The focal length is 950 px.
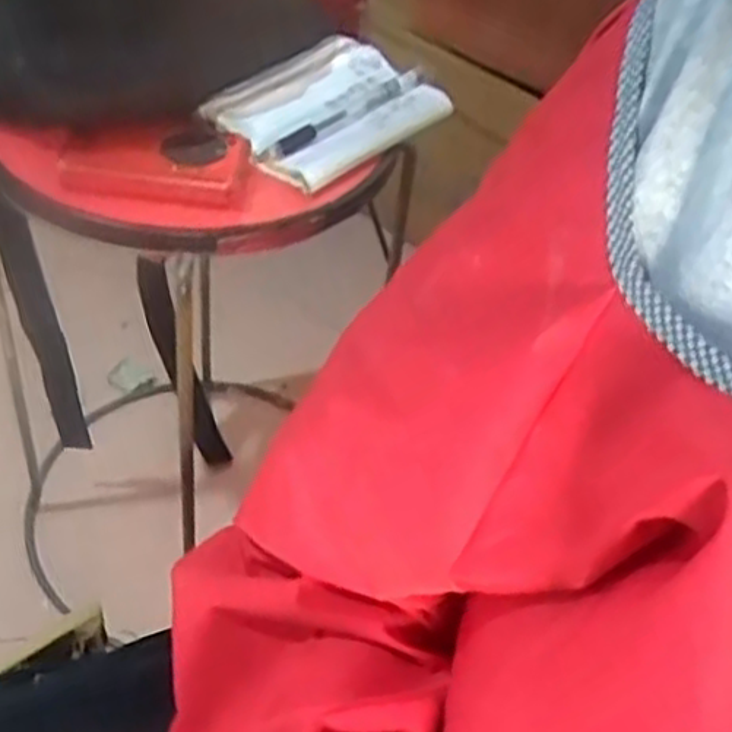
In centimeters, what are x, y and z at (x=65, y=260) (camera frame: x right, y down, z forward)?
(-34.2, -11.9, 107.7)

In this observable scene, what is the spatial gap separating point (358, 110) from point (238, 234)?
13.8 centimetres

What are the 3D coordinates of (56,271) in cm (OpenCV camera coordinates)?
(-35.5, -10.9, 108.7)

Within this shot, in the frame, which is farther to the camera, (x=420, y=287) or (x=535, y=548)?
(x=420, y=287)

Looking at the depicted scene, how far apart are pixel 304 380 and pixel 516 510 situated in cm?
88.7

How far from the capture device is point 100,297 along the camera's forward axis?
116.4cm

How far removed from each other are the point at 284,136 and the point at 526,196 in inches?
12.84

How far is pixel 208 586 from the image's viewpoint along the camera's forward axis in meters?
0.433

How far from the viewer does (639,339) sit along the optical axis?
266 mm

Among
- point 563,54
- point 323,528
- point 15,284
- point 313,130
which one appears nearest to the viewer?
point 323,528

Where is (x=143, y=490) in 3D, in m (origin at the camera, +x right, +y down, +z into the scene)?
(-0.241, 0.135, 1.018)

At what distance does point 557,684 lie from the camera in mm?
246

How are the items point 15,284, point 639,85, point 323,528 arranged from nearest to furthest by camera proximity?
1. point 639,85
2. point 323,528
3. point 15,284

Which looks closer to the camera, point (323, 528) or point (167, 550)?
point (323, 528)

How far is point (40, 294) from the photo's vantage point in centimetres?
85.2

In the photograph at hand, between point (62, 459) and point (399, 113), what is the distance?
21.59 inches

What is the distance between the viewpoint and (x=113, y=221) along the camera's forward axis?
56.5 cm

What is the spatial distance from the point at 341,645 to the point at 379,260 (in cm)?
78.2

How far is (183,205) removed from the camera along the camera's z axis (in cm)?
57.9

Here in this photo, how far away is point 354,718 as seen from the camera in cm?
34.0

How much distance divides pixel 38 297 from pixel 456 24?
660 mm

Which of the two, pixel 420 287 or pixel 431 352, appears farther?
pixel 420 287

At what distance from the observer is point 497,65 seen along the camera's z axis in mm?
1284
